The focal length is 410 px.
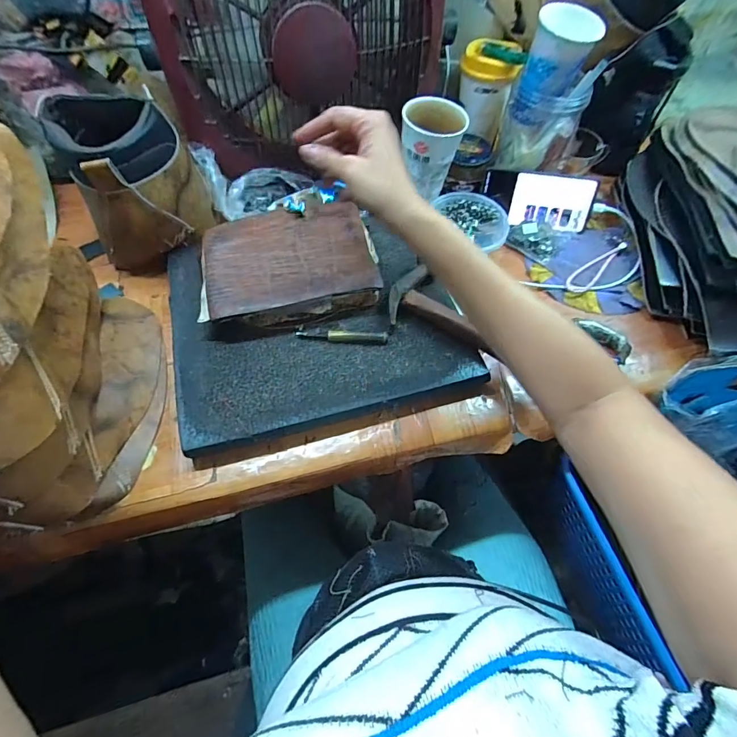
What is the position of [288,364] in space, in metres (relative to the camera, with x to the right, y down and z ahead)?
(-0.090, -0.004, 0.468)

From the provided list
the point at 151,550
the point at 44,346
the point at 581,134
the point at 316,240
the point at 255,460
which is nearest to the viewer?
the point at 44,346

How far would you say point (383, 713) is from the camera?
0.810 ft

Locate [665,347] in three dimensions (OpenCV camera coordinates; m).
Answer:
(0.377, -0.027, 0.524)

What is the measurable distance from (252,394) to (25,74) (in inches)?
21.26

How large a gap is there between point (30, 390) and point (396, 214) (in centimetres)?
30.8

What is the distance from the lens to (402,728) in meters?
0.234

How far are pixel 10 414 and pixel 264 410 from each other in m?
0.208

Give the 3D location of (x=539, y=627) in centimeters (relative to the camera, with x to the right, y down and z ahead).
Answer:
(11.6, 17.5, 28.0)

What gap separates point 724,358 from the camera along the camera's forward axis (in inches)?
19.07

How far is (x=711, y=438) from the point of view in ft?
1.558

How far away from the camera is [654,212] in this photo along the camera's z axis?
56.7 cm

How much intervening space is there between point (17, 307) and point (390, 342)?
33.7cm

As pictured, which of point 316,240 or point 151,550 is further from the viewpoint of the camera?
point 151,550

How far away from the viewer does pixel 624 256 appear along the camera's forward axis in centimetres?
60.0

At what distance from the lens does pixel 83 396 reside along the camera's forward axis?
0.401 metres

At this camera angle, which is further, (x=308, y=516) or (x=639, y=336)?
(x=308, y=516)

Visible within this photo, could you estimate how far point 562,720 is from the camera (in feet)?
0.669

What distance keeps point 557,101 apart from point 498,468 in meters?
0.569

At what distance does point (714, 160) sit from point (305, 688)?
73.7 cm

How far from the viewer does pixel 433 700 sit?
24.4 cm

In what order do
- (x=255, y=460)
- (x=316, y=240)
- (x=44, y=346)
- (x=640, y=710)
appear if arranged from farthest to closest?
(x=316, y=240) → (x=255, y=460) → (x=44, y=346) → (x=640, y=710)

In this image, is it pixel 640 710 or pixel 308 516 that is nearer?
pixel 640 710
